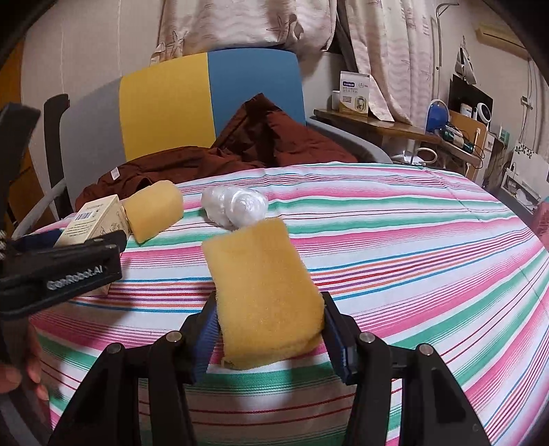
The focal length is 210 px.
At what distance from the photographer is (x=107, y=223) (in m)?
0.158

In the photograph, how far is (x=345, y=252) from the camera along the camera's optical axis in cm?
18.3

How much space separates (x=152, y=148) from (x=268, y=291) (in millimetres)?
820

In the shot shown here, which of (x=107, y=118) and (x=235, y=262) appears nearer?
(x=235, y=262)

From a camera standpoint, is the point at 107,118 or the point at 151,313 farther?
the point at 107,118

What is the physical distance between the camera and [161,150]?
2.317ft

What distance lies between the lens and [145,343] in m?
0.108

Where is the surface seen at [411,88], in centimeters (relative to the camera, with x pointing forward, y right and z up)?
(95.5, 89.1, 89.8)

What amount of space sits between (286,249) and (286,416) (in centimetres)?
9.8

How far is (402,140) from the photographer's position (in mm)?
863

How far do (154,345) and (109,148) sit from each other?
910 millimetres

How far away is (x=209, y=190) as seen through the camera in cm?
21.9

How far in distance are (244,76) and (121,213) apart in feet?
2.497

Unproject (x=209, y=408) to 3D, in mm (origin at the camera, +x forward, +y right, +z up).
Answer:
(78, -36, -102)

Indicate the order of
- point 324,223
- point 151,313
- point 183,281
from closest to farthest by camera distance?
point 151,313 < point 183,281 < point 324,223

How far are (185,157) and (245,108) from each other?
0.283 m

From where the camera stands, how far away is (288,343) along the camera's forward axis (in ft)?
0.294

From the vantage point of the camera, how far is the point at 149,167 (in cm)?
65.9

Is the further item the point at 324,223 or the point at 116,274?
the point at 324,223

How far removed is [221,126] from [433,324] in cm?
83.1

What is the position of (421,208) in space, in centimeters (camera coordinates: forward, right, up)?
(24.8, 20.9, 2.5)

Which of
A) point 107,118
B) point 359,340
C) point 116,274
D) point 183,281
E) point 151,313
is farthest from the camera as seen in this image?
point 107,118

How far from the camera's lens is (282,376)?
0.323 ft
